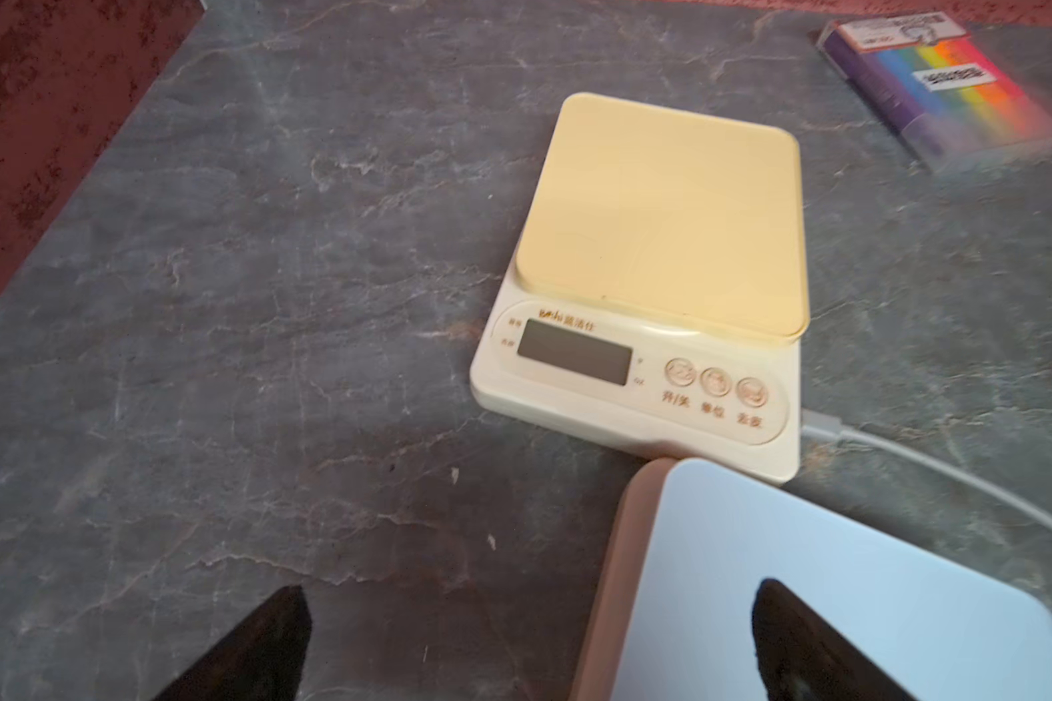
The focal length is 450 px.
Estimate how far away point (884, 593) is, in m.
0.142
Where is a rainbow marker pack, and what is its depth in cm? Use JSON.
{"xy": [946, 93], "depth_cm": 28.8}
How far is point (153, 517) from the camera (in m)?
0.177
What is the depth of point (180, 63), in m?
0.310
